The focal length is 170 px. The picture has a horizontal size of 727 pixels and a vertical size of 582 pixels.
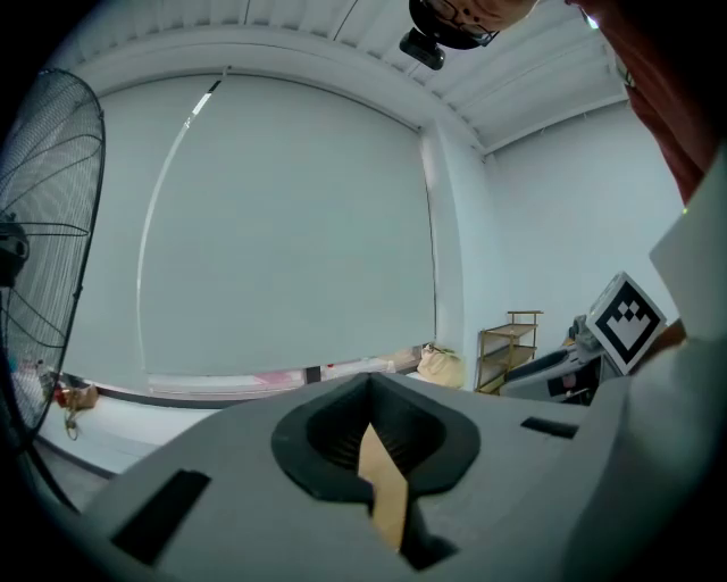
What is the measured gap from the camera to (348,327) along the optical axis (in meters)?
0.892

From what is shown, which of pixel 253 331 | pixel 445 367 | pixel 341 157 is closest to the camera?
pixel 253 331

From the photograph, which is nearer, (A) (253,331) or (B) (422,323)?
(A) (253,331)

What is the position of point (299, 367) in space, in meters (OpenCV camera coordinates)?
(-0.313, 0.384, 0.752)

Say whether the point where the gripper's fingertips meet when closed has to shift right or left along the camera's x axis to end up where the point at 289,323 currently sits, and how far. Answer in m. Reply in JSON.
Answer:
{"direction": "left", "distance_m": 0.356}

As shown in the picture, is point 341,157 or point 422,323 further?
point 422,323

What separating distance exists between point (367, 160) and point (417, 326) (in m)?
1.190

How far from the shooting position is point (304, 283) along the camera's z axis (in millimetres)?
791

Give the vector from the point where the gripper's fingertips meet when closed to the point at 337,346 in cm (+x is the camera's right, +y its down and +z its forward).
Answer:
(-14.5, 24.9, 74.8)

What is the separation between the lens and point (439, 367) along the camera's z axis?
3.454 feet

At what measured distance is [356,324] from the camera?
91.6 cm

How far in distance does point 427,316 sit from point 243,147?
1.559 meters

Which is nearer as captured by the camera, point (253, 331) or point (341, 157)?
point (253, 331)

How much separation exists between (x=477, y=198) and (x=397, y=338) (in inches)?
58.43

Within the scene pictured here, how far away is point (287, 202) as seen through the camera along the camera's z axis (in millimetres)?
756

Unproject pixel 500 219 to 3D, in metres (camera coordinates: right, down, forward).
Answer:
(1.566, -0.786, 1.591)

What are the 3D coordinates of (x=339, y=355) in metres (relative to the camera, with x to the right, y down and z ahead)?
(-0.132, 0.352, 0.857)

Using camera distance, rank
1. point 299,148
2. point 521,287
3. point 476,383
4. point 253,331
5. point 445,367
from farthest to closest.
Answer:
point 521,287 → point 476,383 → point 445,367 → point 299,148 → point 253,331

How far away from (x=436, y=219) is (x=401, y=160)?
55.3 cm

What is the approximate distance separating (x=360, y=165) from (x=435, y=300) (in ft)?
3.622

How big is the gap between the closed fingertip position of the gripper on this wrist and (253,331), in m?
0.757

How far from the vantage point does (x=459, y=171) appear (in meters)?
1.215

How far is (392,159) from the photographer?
3.654ft

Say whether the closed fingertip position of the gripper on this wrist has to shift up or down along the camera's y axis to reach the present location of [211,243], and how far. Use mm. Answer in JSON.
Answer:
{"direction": "up", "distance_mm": 246}

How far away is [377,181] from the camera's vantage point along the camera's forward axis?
1031 millimetres

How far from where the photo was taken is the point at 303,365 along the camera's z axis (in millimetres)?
763

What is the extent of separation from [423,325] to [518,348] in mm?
1125
